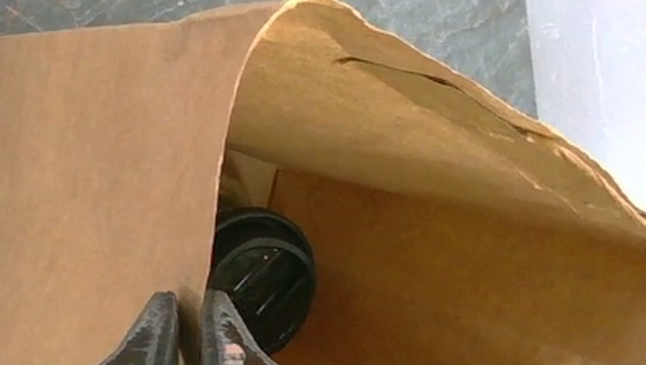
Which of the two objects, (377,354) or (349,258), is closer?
(377,354)

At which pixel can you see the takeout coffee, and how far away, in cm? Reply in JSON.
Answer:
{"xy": [261, 279], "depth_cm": 39.0}

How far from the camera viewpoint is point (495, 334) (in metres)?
0.352

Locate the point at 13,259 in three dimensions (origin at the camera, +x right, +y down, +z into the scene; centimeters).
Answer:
(-10.4, 2.6, 22.3)

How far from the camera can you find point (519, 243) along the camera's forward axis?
13.90 inches

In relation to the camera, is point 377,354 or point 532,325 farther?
point 377,354

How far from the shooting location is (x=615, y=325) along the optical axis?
12.53 inches

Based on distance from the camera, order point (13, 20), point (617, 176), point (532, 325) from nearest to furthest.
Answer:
point (532, 325) → point (13, 20) → point (617, 176)

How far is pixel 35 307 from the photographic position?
0.667 ft

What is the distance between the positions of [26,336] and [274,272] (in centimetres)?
20.3

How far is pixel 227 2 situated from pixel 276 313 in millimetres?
221

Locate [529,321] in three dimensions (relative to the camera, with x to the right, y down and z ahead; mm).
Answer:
(93, 65, 344)

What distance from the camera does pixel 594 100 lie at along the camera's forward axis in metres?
0.753

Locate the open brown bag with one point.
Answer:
[66,168]

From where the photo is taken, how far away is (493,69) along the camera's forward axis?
0.699 meters

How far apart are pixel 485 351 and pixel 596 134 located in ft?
1.548

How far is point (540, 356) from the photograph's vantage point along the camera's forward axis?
0.337 meters

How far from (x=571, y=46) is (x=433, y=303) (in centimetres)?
45.2

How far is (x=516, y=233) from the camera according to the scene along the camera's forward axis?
0.355 metres
